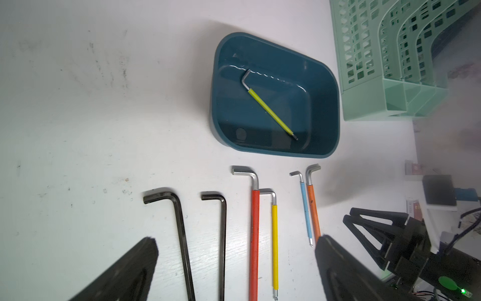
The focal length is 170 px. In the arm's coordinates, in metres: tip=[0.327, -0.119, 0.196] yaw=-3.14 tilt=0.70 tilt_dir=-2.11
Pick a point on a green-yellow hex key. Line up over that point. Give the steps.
Green-yellow hex key: pixel (254, 95)
Where the gripper would land: (190, 195)
Error right in the picture ≈ 0.108 m
Error up in the picture ≈ 0.166 m
Picture right, in the arm's axes = (cos(yaw), sin(yaw)) = (cos(-3.14), sin(-3.14)) = (-1.000, -0.002)
Picture up, in the arm's axes = (-sin(yaw), cos(yaw)) = (0.002, -1.000)
Move = error right × picture right + error up × picture up = 0.108 × (-1.000, -0.002) + 0.166 × (0.002, -1.000) = (-0.108, -0.166) m
New position = tip + move = (0.327, -0.119) + (-0.108, -0.166) = (0.219, -0.285) m
Length of the move = √((-0.108)² + (-0.166)²) = 0.198 m
Lined up before the move (within 0.02 m)? 0.198 ≥ 0.02, so no
